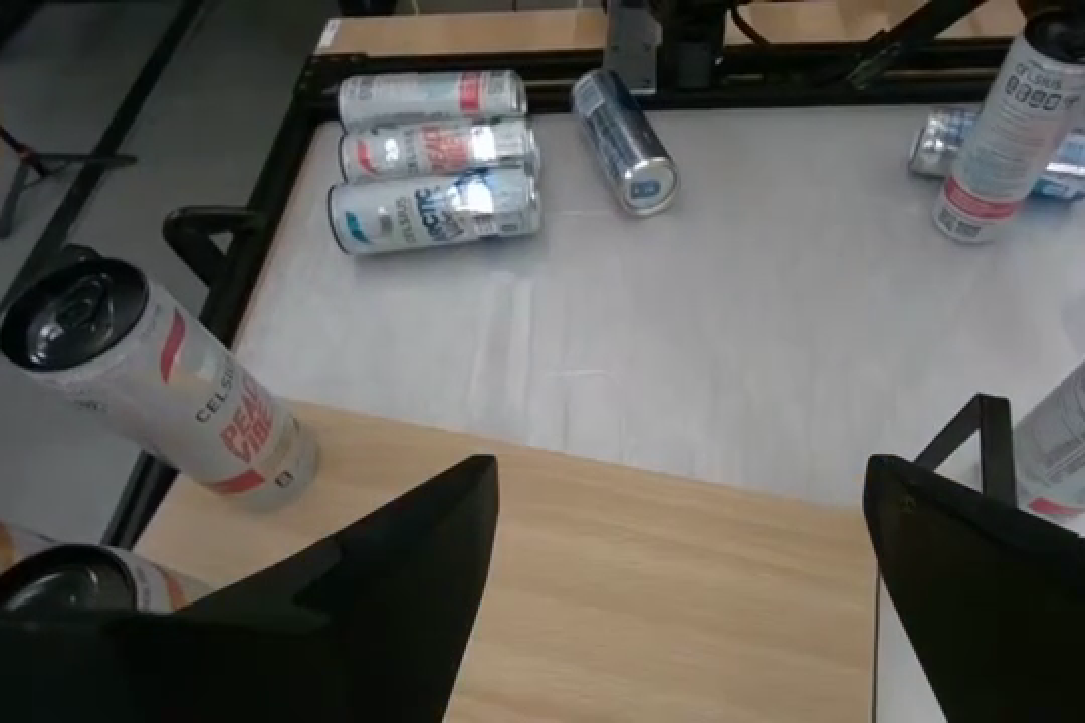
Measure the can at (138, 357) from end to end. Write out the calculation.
True span ~ 15.8 cm
Opposite edges: (30, 290), (314, 467)
Span in pixels = sqrt((314 - 30)**2 + (467 - 290)**2) = 335 px
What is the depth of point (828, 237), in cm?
52.2
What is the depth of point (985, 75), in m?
0.600
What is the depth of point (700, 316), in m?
0.486
